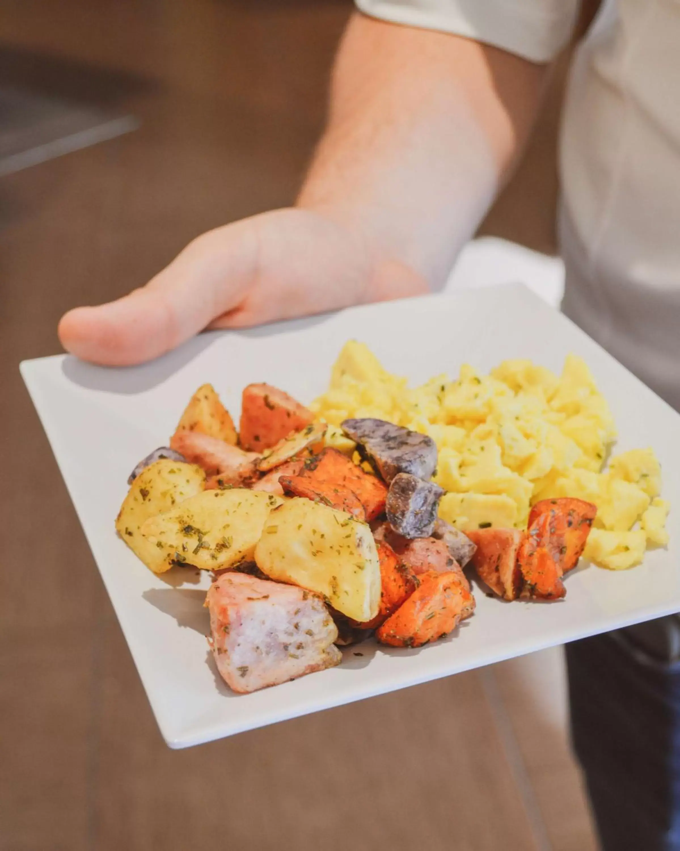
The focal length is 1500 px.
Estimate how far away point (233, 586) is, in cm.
49.9
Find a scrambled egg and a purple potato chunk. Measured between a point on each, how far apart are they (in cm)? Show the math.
Scrambled egg: pixel (512, 445), depth: about 58.6 cm
Purple potato chunk: pixel (393, 448), depth: about 55.4 cm
Difference in the image plane: about 4.8 cm
Depth difference = 58.6 - 55.4 = 3.2 cm
Total distance = sqrt(difference in the image plane^2 + depth difference^2) = sqrt(4.8^2 + 3.2^2) = 5.8 cm
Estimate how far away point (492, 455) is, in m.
0.58
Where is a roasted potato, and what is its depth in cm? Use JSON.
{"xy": [209, 530], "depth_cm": 51.8}
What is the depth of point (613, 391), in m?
0.63
